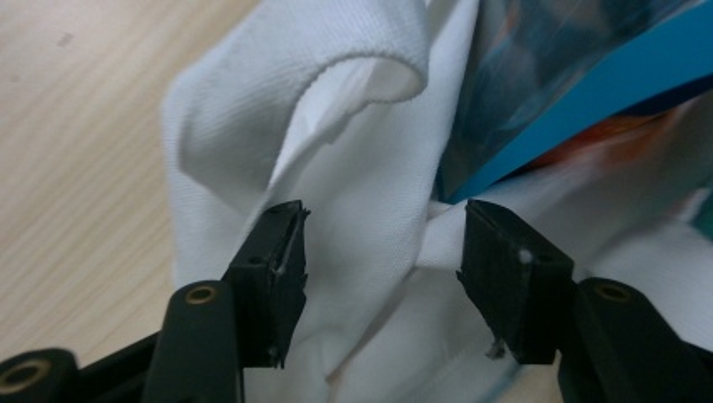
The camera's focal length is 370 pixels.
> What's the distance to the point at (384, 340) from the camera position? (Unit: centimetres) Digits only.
16.2
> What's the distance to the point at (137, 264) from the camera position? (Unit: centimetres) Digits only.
17.6
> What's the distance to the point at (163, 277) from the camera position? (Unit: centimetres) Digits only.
17.5
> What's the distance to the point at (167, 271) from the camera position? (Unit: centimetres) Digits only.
17.5
